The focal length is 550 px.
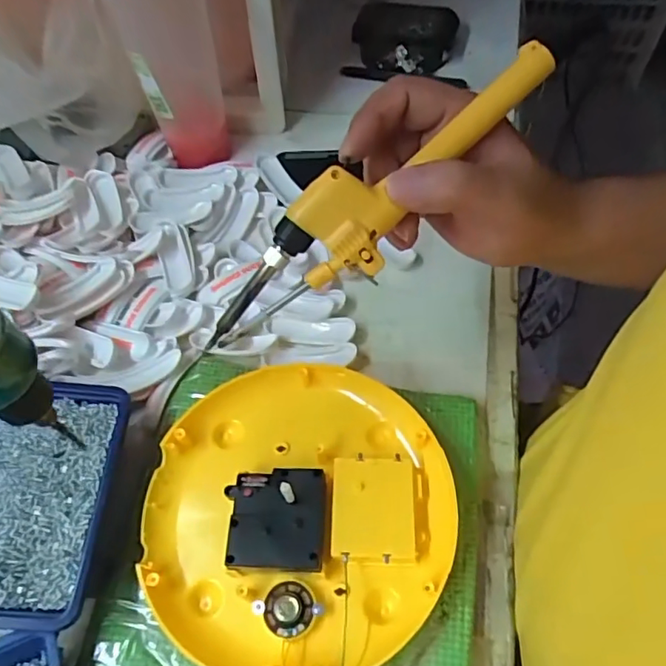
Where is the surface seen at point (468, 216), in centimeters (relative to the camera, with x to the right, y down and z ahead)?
(6.4, -5.5, 26.5)

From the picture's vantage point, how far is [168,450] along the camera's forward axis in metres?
0.352

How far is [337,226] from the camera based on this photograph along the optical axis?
0.886 ft

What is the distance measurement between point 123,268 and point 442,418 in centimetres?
28.0

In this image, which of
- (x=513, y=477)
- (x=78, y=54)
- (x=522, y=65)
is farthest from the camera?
(x=78, y=54)

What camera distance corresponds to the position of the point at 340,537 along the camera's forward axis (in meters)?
0.313

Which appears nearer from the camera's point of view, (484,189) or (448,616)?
(484,189)

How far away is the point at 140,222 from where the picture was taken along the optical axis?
1.592ft

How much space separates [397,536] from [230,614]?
0.346 feet

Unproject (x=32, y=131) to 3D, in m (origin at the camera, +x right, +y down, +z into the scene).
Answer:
(-0.271, -0.181, 0.503)

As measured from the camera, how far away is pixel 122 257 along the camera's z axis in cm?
45.3

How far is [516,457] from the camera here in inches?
14.57

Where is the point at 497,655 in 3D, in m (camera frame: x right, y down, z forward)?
(0.094, 0.185, 0.311)

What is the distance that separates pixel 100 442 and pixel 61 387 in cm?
4.8

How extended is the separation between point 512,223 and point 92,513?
28.3 cm

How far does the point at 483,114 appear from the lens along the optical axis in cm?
26.8

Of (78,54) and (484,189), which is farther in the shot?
(78,54)

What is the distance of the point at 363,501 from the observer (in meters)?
0.322

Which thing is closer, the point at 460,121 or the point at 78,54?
the point at 460,121

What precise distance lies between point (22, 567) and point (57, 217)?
298mm

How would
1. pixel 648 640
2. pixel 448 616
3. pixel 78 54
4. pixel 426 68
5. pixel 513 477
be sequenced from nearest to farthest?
1. pixel 648 640
2. pixel 448 616
3. pixel 513 477
4. pixel 78 54
5. pixel 426 68

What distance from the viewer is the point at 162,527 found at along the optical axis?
0.336m

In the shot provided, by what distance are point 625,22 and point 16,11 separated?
1.508 metres
